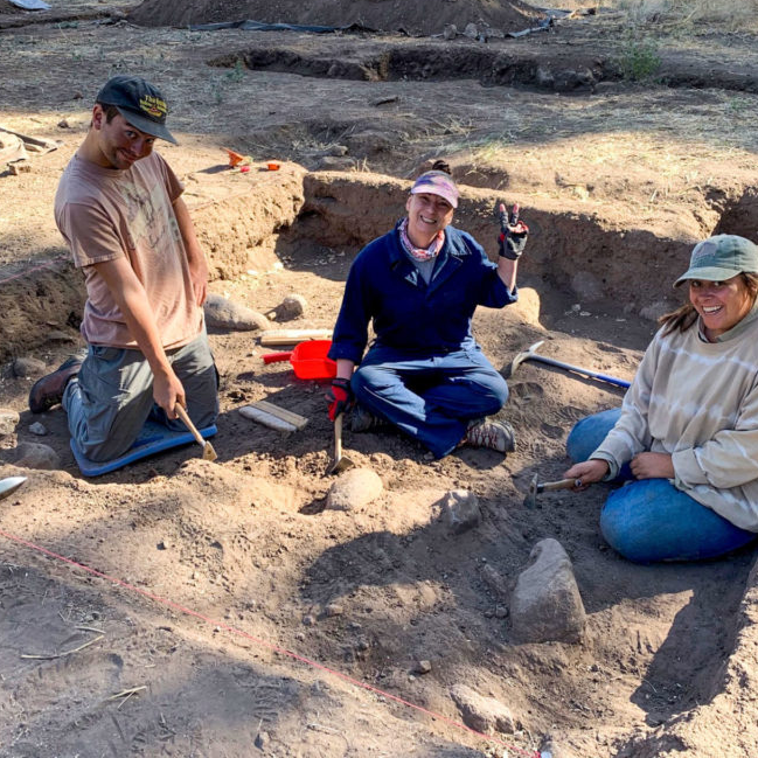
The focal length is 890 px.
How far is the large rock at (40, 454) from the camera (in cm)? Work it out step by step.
Endpoints: (16, 455), (60, 457)
Physical size ≈ 18.1 cm
Size in pixels = √((60 - 16)² + (457 - 455)²) = 44 px
Depth = focal length × physical size / size in pixels = 890 × 18.1 / 44 = 366.1 cm
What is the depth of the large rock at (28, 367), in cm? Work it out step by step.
Endpoints: (9, 367), (47, 367)
Physical size ≈ 19.3 cm
Size in pixels = 47 - 9 = 38 px
Depth = focal length × physical size / size in pixels = 890 × 19.3 / 38 = 452.0 cm
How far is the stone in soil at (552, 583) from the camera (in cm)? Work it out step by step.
Endpoints: (547, 538), (547, 641)
Physical size ≈ 32.4 cm
Size in pixels = 641 - 538 = 103 px
Depth = focal length × physical size / size in pixels = 890 × 32.4 / 103 = 280.0 cm
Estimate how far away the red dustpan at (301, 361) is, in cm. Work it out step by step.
Endpoints: (263, 361), (334, 362)
Physical size ≈ 35.4 cm
Size in pixels = √((334 - 263)² + (362 - 361)²) = 71 px
Depth = focal length × physical size / size in pixels = 890 × 35.4 / 71 = 443.7 cm
